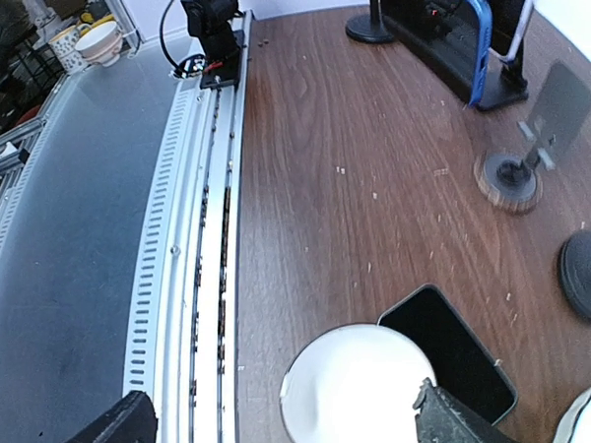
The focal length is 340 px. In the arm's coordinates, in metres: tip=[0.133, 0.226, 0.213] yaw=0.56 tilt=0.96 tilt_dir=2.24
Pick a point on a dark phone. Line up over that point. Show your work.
Dark phone: pixel (453, 349)
Spot straight below the gripper: (318, 412)
Error right in the picture ≈ 0.123 m
Error up in the picture ≈ 0.042 m
Picture right, in the arm's axes = (cos(yaw), sin(yaw)) = (cos(0.56), sin(0.56)) = (0.847, 0.531)
Picture up, in the arm's axes = (-sin(yaw), cos(yaw)) = (-0.531, 0.847)
Move = error right × picture right + error up × picture up = 0.123 × (0.847, 0.531) + 0.042 × (-0.531, 0.847) = (0.082, 0.101) m
New position = tip + move = (0.133, 0.226) + (0.082, 0.101) = (0.215, 0.327) m
Length of the move = √(0.082² + 0.101²) = 0.130 m
Lined up to begin with (within 0.02 m)? 0.130 ≥ 0.02, so no
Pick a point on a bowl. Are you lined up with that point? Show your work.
Bowl: pixel (355, 394)
Spot straight below the gripper: (318, 412)
Error right in the picture ≈ 0.027 m
Error up in the picture ≈ 0.011 m
Picture right, in the arm's axes = (cos(yaw), sin(yaw)) = (cos(0.56), sin(0.56)) = (0.847, 0.531)
Picture up, in the arm's axes = (-sin(yaw), cos(yaw)) = (-0.531, 0.847)
Move = error right × picture right + error up × picture up = 0.027 × (0.847, 0.531) + 0.011 × (-0.531, 0.847) = (0.017, 0.024) m
New position = tip + move = (0.133, 0.226) + (0.017, 0.024) = (0.150, 0.250) m
Length of the move = √(0.017² + 0.024²) = 0.029 m
Lined up (within 0.02 m)? 0.029 ≥ 0.02, so no
